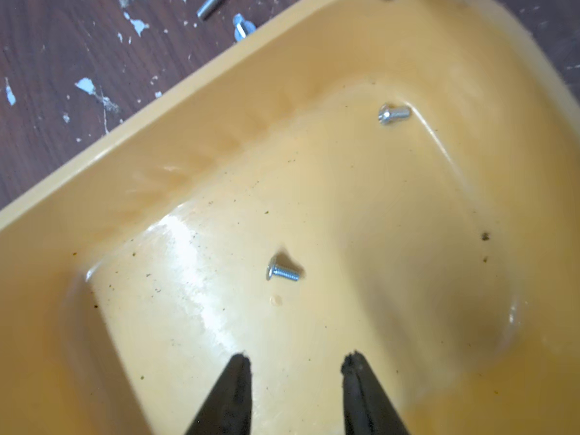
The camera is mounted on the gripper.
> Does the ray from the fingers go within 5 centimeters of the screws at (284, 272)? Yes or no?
Yes
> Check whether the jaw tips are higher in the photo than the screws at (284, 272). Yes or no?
No
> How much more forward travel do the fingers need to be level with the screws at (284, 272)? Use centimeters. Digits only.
6.8
